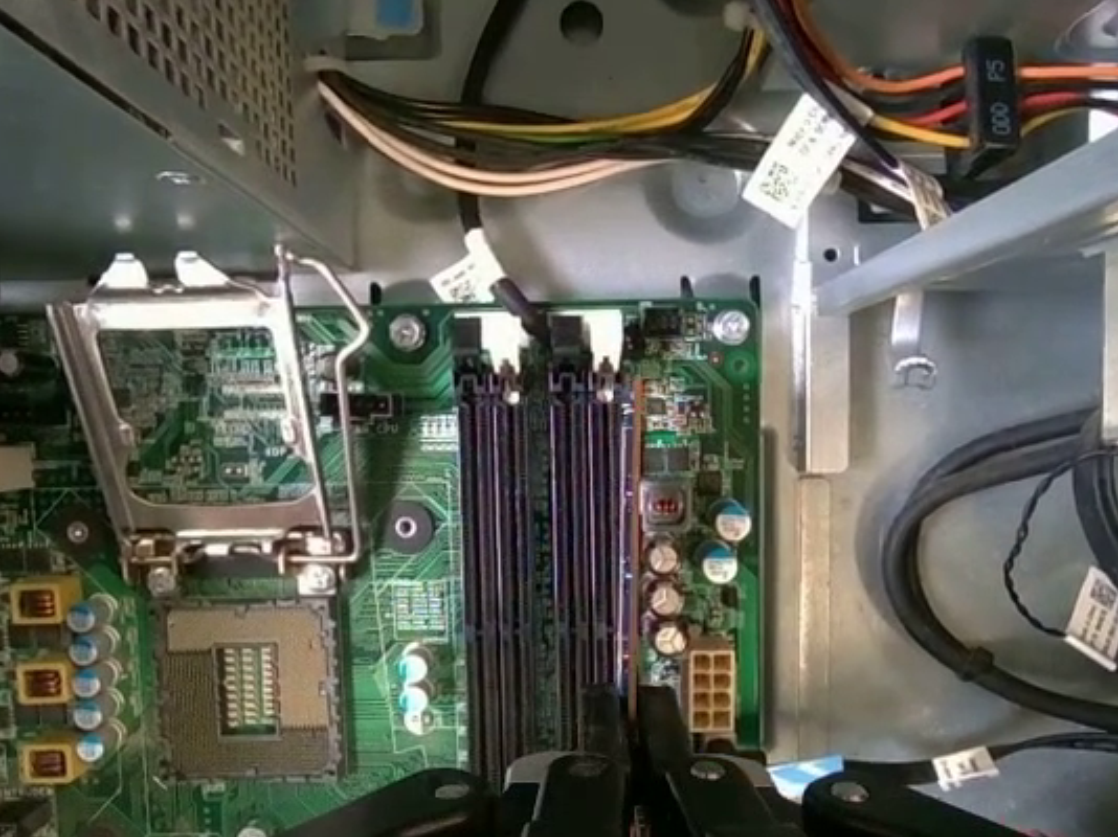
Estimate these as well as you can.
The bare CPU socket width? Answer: Approx. 3.9 centimeters
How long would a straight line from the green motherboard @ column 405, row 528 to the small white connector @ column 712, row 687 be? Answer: Approx. 7.7 centimeters
